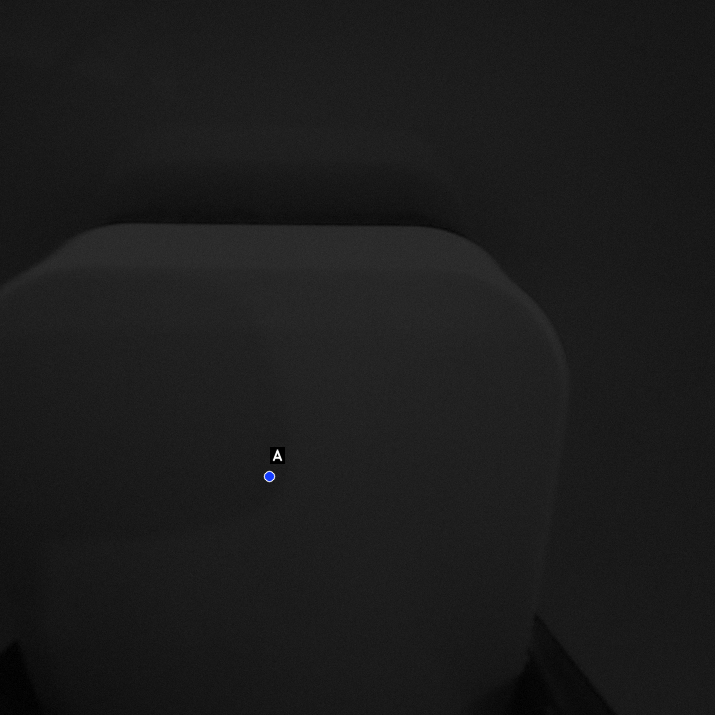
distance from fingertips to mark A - 1.4 in.
